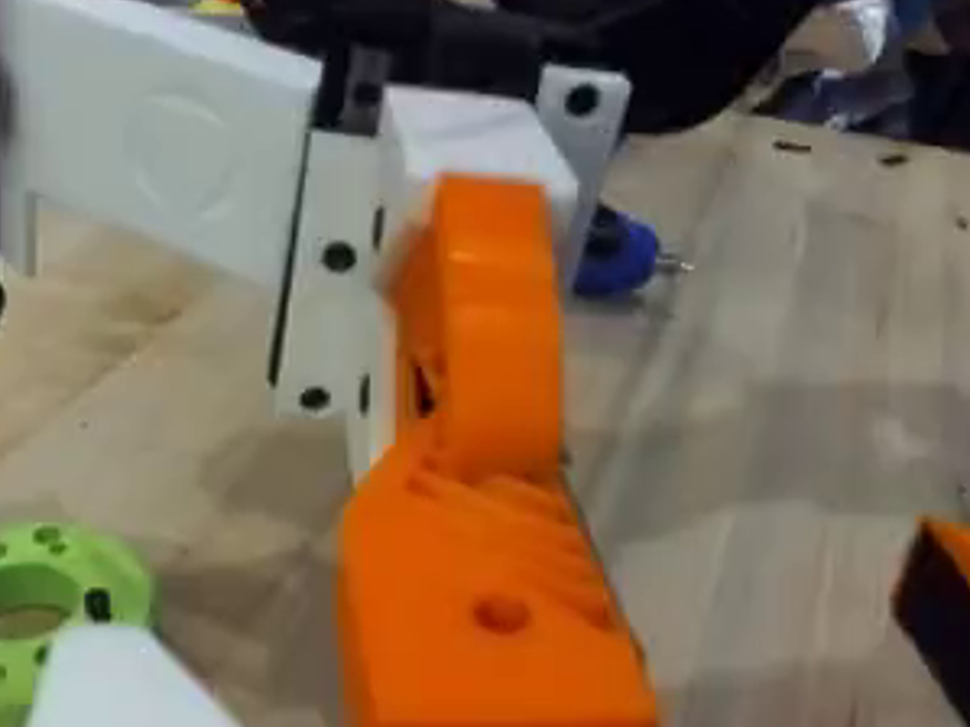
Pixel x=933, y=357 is 0.0 cm above the table.
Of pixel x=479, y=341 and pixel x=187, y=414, pixel x=187, y=414 is lower.
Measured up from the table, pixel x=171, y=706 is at 19.7 cm.
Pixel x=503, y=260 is 20.1 cm above the table.
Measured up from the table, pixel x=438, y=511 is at 17.4 cm.
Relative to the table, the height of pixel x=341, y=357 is 14.5 cm.
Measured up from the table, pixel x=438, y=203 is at 20.3 cm.
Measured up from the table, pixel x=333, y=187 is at 18.4 cm.
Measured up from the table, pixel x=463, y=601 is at 17.5 cm.
